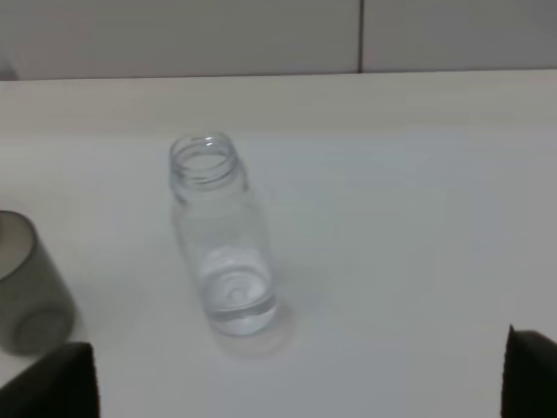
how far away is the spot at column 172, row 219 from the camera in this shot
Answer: Approx. 0.506 metres
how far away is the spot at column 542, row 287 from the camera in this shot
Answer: Approx. 0.429 metres
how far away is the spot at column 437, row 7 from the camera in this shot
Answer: Approx. 0.614 metres
